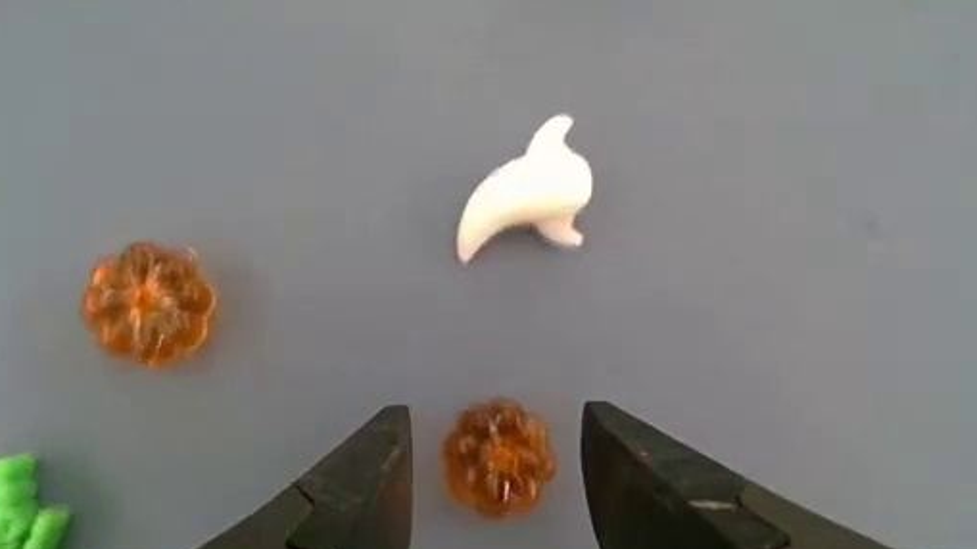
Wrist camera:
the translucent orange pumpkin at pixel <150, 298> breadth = 0.9 in
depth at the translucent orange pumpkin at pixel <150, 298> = 4.5 in
